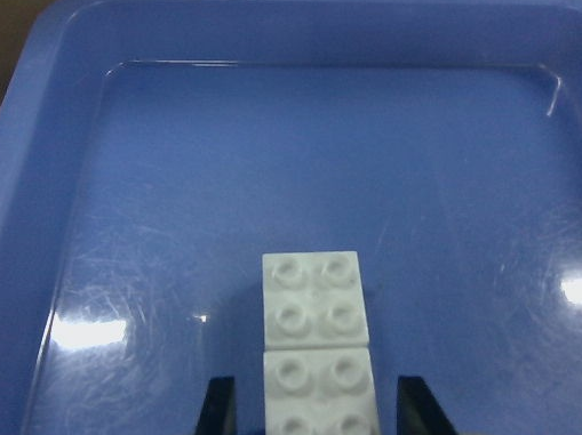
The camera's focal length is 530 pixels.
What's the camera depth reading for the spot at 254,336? about 18 cm
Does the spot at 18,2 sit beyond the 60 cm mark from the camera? no
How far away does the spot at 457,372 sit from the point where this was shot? about 18 cm
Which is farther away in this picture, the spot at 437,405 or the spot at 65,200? the spot at 65,200
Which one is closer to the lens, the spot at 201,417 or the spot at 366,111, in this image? the spot at 201,417
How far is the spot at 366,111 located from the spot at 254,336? about 12 cm
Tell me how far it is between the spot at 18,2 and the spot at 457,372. about 28 cm
